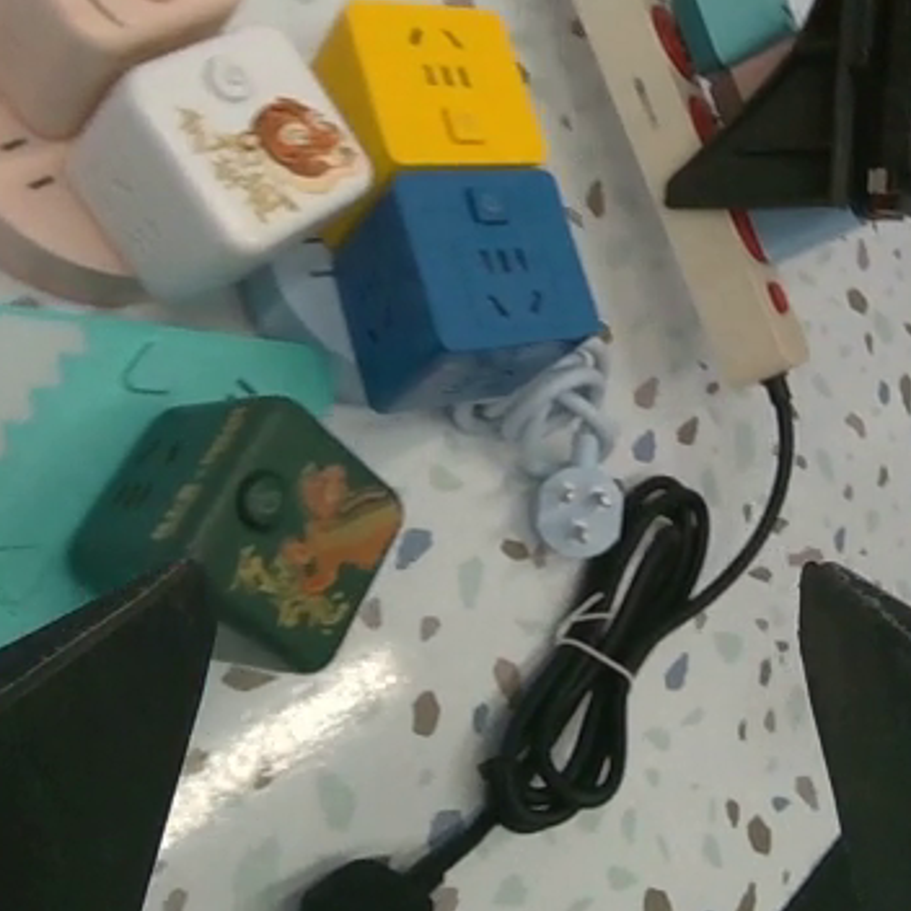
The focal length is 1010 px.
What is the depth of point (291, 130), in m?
0.279
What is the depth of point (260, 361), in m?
0.312
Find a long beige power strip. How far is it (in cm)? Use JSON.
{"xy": [751, 324], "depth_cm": 42.9}
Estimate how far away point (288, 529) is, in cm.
25.0
